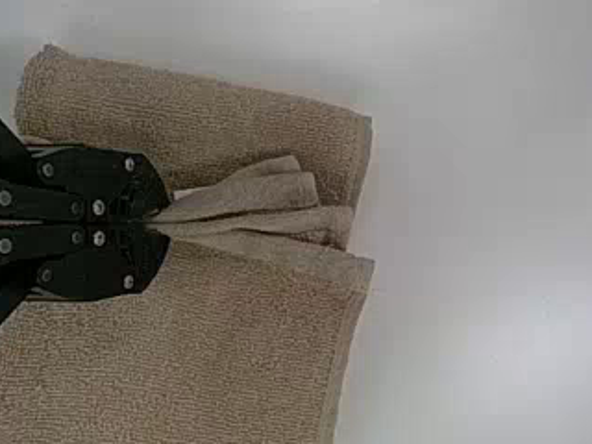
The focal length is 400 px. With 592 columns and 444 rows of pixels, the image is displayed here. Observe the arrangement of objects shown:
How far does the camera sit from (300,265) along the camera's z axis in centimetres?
21.2

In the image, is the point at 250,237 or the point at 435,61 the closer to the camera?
the point at 250,237

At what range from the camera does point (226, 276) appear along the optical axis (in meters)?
0.221

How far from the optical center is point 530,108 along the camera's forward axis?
0.266 m

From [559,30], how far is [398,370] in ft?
0.831

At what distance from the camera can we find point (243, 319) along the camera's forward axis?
0.224 m

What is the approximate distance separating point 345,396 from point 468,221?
0.140 m

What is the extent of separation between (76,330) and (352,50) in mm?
221

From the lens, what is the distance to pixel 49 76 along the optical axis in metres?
0.211

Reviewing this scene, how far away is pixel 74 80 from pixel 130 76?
28 millimetres

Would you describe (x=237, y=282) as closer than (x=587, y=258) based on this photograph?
Yes

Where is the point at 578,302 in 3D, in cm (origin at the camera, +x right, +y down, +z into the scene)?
(20.2, 5.8, 28.1)

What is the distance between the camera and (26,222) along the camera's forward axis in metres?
0.133

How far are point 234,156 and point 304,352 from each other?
4.62 inches

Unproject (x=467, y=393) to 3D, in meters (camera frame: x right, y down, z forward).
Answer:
(0.117, 0.117, 0.271)

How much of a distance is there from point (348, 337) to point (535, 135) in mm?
186

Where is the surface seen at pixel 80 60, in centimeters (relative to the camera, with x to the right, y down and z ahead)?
(-11.5, -8.6, 21.5)

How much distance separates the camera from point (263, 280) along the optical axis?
222 mm

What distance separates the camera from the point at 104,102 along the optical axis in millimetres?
211

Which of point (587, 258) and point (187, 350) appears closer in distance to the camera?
point (187, 350)

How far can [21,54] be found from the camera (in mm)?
215
